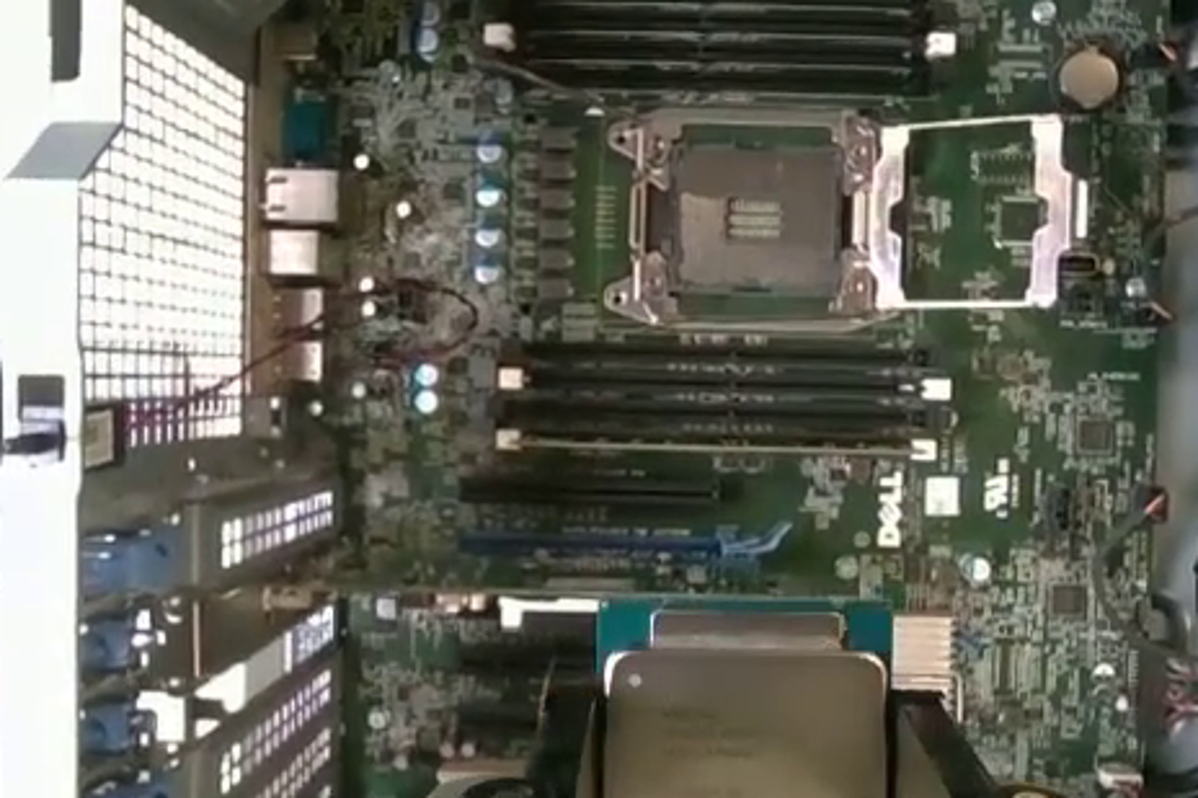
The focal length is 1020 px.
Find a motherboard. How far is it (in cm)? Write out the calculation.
Pixel: (742, 272)
Endpoints: (331, 389), (1152, 379)
Apparent span = sqrt((1152 - 331)**2 + (389 - 379)**2) = 821 px
True span ~ 28.9 cm
Depth = focal length * true span / apparent span = 1020 * 28.9 / 821 = 35.9 cm
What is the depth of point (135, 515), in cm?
25.4
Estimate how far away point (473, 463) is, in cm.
36.0
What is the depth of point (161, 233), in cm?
27.0
